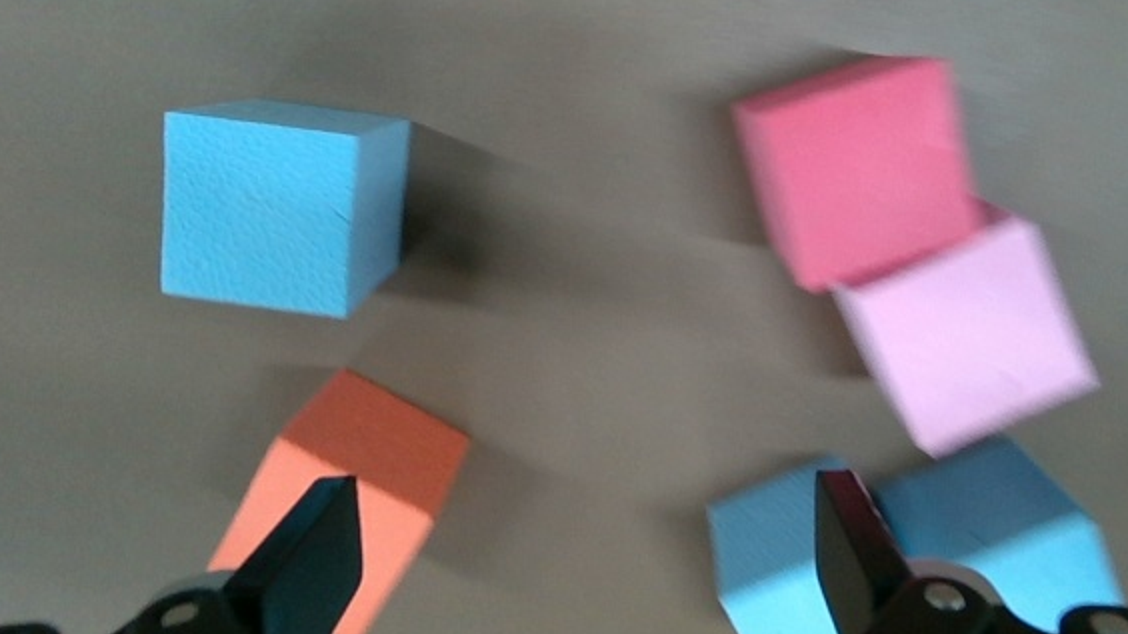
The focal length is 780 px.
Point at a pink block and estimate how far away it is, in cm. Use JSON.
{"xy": [969, 341], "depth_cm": 25.4}
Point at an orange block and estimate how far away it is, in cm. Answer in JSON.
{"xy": [357, 431], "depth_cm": 28.6}
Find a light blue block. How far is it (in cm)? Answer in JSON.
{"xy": [761, 527], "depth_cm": 29.9}
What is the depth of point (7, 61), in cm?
29.0
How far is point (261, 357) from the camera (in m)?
0.315
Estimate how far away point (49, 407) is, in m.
0.319
